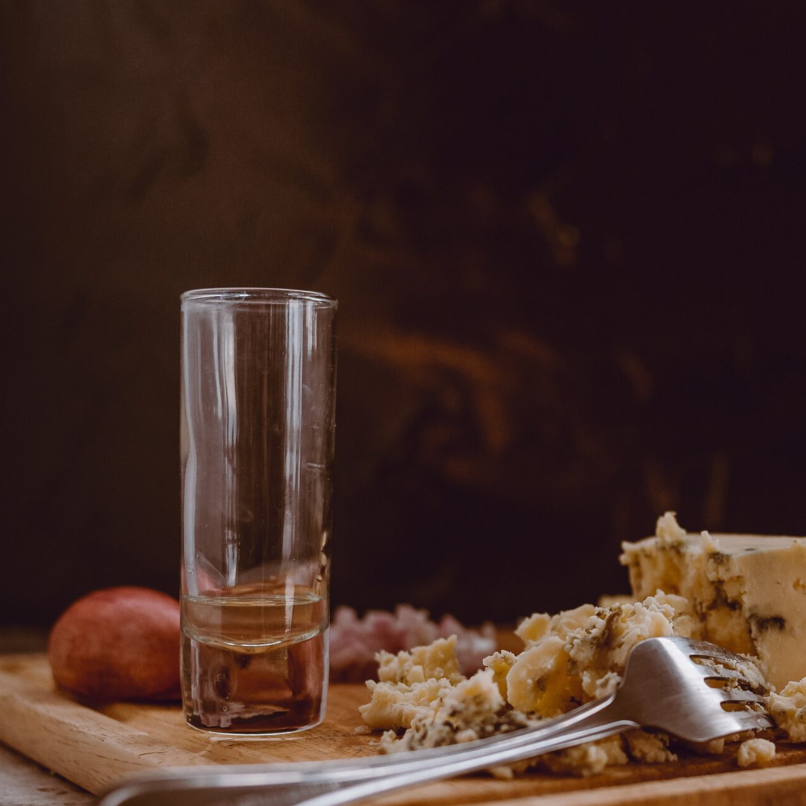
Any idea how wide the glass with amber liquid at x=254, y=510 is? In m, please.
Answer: Roughly 0.036 meters.
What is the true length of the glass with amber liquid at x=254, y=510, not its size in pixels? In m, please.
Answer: Roughly 0.111 meters.
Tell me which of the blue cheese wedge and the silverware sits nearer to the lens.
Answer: The silverware.
